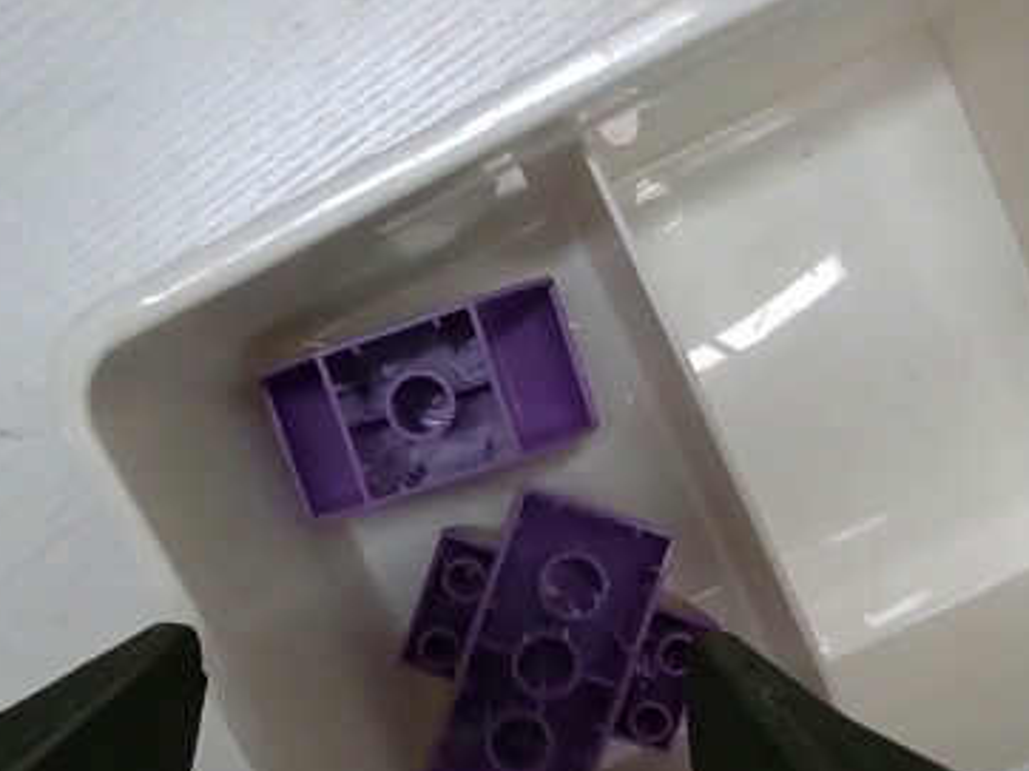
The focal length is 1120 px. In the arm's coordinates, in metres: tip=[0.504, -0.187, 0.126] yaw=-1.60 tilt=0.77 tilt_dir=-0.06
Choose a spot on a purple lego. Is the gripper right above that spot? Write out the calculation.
Purple lego: at (447, 396)
Going straight down, the gripper lands at: (445, 559)
Error right in the image ≈ 0.001 m
Error up in the image ≈ 0.034 m
Image right, in the arm's axes = (cos(yaw), sin(yaw)) = (cos(-1.60), sin(-1.60)) = (-0.029, -1.000)
Image up, in the arm's axes = (-sin(yaw), cos(yaw)) = (1.000, -0.029)
Move = error right × image right + error up × image up = 0.001 × (-0.029, -1.000) + 0.034 × (1.000, -0.029) = (0.034, -0.002) m
Target = tip + move = (0.504, -0.187) + (0.034, -0.002) = (0.538, -0.189) m
Length of the move = √(0.034² + (-0.002)²) = 0.034 m
Lined up (within 0.02 m)? 0.034 ≥ 0.02, so no
